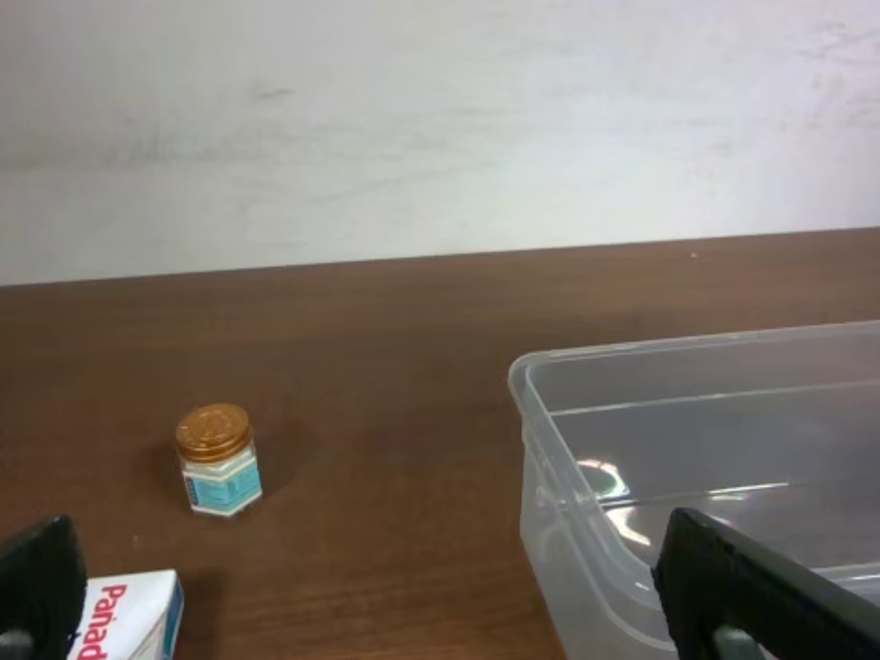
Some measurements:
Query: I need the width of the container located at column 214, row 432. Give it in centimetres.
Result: Approximately 3.7 centimetres
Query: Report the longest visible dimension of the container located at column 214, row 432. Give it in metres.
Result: Approximately 0.060 metres
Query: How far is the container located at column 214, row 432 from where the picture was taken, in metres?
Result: Approximately 0.308 metres
